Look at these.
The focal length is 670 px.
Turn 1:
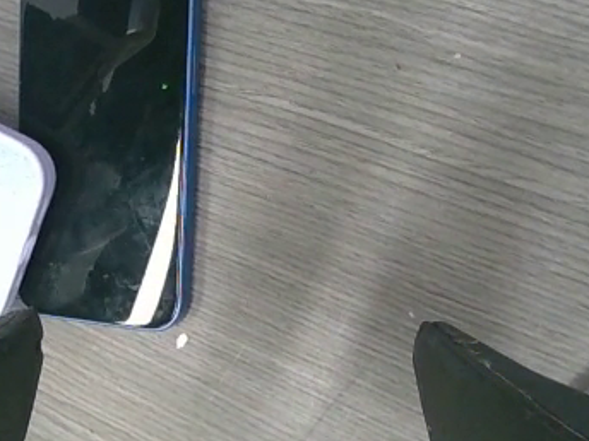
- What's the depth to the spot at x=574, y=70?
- Around 205 millimeters.
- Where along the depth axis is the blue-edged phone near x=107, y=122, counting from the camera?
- Close to 237 millimeters.
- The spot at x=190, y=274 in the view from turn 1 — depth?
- About 236 millimeters.
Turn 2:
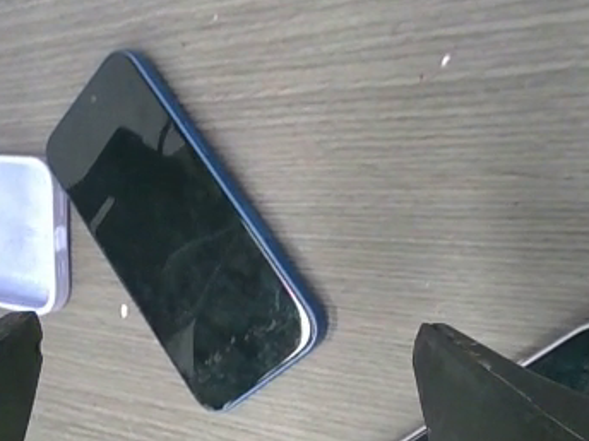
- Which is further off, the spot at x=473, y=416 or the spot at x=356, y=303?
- Probably the spot at x=356, y=303.
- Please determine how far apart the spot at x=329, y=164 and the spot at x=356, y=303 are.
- It comes to 51 millimeters.
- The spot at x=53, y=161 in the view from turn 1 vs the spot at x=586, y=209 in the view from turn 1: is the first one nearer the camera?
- no
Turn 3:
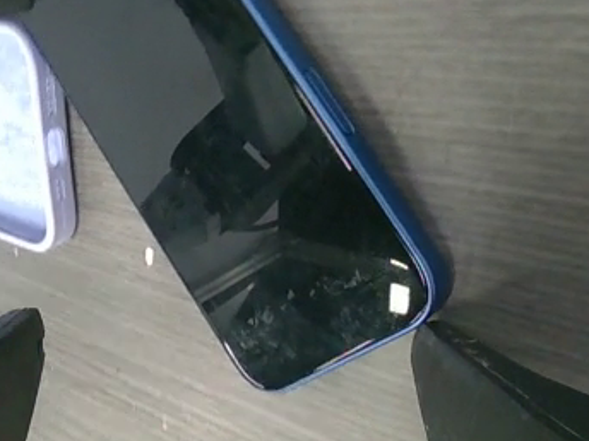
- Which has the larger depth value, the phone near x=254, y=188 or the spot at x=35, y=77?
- Probably the spot at x=35, y=77.
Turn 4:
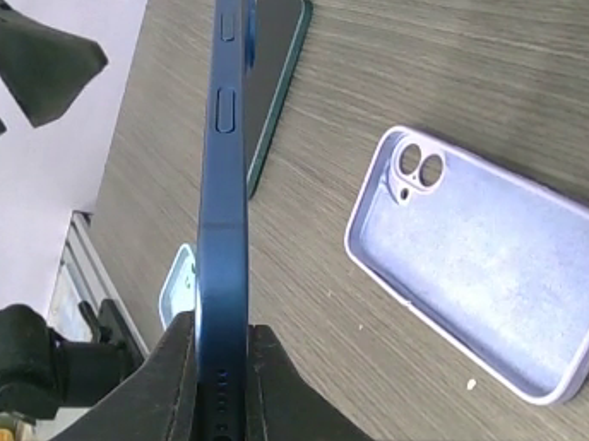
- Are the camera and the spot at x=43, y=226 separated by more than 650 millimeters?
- yes
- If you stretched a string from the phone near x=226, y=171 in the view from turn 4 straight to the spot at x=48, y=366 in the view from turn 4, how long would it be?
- Estimated: 491 millimeters.
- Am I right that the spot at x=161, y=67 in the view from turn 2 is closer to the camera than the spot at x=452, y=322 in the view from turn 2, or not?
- no
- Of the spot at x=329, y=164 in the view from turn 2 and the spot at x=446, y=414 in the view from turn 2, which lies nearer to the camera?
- That would be the spot at x=446, y=414 in the view from turn 2.
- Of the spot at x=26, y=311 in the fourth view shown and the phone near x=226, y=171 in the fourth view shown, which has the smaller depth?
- The phone near x=226, y=171 in the fourth view shown is closer to the camera.
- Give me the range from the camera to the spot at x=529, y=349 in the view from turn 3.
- The depth is 140 millimeters.
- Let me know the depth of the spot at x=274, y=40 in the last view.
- Close to 470 millimeters.
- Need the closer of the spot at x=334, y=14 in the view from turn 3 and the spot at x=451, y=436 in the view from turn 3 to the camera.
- The spot at x=451, y=436 in the view from turn 3 is closer.
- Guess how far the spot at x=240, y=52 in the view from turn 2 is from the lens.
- The depth is 257 millimeters.
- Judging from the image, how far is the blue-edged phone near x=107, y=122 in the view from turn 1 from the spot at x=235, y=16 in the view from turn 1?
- I get 58 millimeters.
